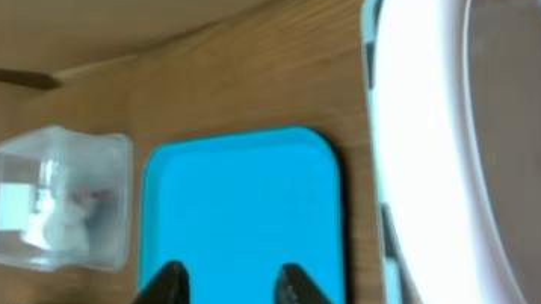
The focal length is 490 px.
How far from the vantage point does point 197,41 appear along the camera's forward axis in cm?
58.6

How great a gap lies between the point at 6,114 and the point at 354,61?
0.982 m

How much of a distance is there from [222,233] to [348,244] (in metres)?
0.157

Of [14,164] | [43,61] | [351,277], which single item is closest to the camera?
[351,277]

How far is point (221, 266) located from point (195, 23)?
0.281m

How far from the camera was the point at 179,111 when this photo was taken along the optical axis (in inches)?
23.59

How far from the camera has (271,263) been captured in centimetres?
47.1

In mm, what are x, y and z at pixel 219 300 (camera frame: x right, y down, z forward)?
(-53, 151, 517)

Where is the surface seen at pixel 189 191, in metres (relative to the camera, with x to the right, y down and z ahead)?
(-0.094, 0.045, 0.567)

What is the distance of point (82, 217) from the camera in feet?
2.216

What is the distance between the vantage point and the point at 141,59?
676mm

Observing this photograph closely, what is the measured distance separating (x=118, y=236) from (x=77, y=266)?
0.139 meters

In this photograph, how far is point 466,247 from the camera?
0.567 feet

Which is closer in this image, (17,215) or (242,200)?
(242,200)

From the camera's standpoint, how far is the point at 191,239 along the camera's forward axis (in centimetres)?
56.0

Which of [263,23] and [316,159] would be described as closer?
[316,159]

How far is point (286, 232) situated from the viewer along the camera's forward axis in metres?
0.460
